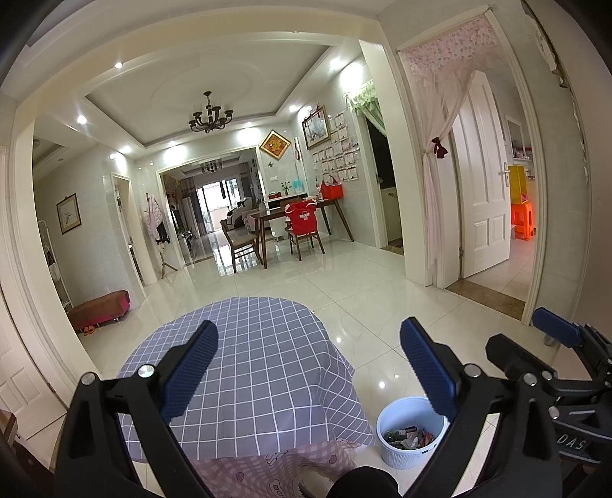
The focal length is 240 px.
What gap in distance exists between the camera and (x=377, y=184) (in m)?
2.829

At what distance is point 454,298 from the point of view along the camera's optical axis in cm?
157.1

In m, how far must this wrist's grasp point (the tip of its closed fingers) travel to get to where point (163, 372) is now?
0.083

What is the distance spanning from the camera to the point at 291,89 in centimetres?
306.9

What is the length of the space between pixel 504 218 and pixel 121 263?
14.971 feet

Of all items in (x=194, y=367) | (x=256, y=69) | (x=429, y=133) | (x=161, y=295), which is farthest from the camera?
(x=161, y=295)

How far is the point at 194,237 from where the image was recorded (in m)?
4.856

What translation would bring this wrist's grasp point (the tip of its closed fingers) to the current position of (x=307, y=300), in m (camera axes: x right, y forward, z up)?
(-0.003, 1.998, -0.371)

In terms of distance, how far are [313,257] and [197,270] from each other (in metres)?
2.143

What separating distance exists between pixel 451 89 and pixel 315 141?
9.570 ft

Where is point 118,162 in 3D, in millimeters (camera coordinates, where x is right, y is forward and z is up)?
(-3134, 2720, 1537)

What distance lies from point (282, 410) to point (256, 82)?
3575 mm

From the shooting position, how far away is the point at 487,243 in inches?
67.34

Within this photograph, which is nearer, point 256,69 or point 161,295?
point 256,69

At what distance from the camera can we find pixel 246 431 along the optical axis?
10.12 inches

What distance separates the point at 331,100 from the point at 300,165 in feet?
6.115

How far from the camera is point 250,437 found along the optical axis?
24.7 centimetres

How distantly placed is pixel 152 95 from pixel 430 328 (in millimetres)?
3702

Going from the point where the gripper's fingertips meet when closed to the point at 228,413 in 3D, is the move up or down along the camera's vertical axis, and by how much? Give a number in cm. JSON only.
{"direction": "down", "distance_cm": 21.0}

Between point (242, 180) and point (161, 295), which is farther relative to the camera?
point (242, 180)

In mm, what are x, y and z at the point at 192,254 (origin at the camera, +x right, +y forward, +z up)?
(-2470, 4615, 31)

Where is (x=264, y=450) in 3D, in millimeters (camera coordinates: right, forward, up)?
(-57, 229, -258)

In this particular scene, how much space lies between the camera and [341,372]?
0.412m

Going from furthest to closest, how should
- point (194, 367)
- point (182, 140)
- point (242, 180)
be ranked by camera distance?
1. point (242, 180)
2. point (182, 140)
3. point (194, 367)

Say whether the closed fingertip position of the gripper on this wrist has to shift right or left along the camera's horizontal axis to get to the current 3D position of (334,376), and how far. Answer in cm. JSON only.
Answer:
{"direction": "right", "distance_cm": 5.0}

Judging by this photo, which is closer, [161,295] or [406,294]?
[406,294]

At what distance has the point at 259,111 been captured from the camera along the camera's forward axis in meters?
3.798
